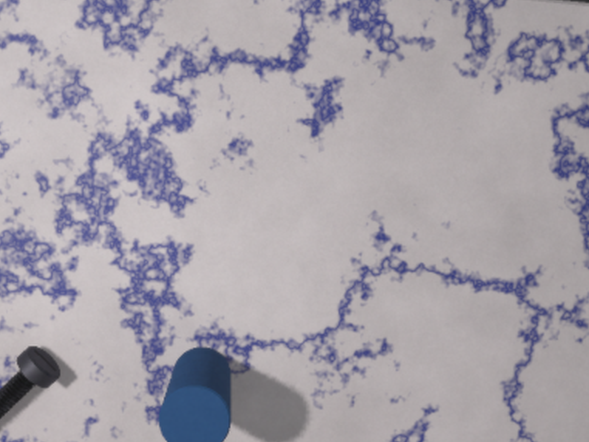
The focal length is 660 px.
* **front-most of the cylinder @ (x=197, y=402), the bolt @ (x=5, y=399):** the cylinder
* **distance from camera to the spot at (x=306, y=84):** 29 cm
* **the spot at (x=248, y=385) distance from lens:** 29 cm
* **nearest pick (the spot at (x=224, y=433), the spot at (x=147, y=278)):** the spot at (x=224, y=433)
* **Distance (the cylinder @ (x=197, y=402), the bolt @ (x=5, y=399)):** 10 cm
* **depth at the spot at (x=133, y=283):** 29 cm
